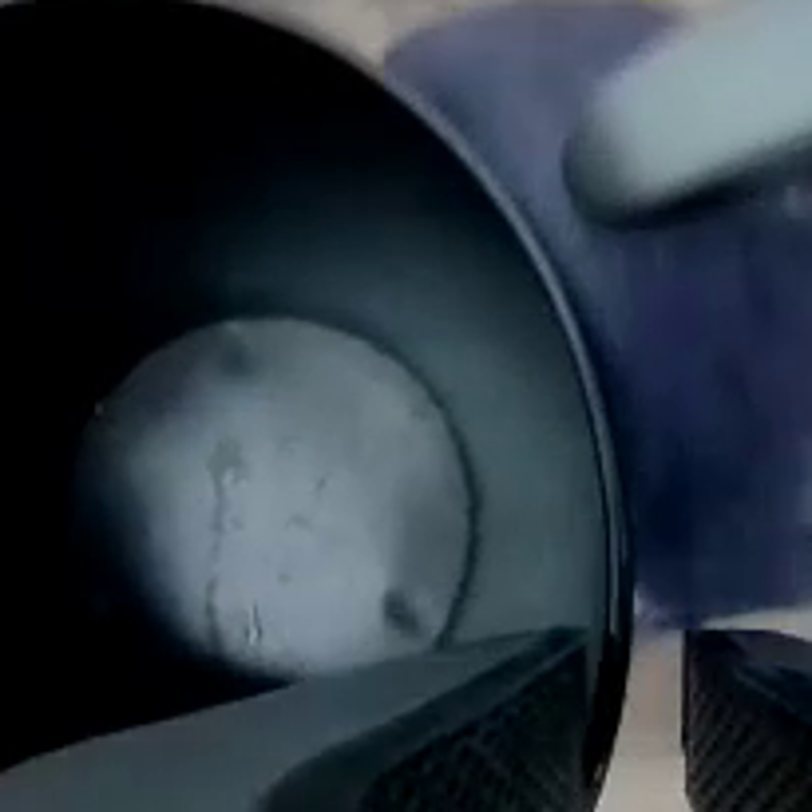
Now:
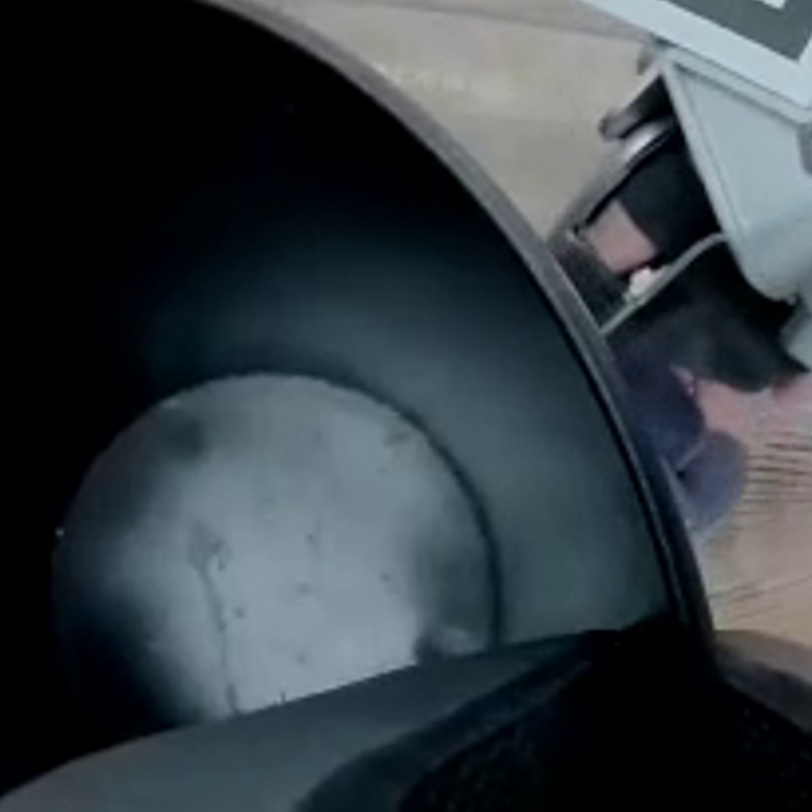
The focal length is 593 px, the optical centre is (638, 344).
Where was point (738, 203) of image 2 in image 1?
moved
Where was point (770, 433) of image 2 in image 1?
hidden
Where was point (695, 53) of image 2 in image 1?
moved
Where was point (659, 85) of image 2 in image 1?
moved
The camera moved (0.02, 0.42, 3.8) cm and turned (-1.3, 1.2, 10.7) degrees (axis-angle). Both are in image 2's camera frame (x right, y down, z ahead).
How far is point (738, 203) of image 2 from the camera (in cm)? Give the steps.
Same point in image 1: it moved, so can't triangulate
Depth ≈ 12.1 cm
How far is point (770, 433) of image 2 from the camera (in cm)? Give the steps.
Same point in image 1: hidden, so can't triangulate
Depth ≈ 36.4 cm
